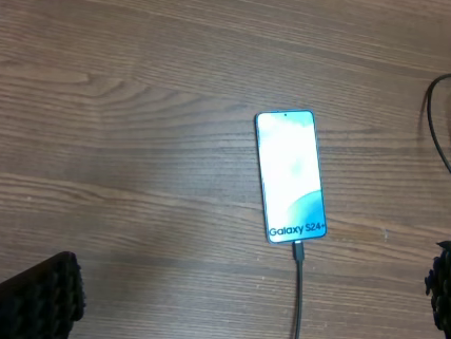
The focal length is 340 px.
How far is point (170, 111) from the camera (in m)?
0.40
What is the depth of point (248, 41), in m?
0.43
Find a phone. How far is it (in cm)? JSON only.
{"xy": [283, 127], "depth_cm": 42.1}
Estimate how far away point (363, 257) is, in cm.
43.2
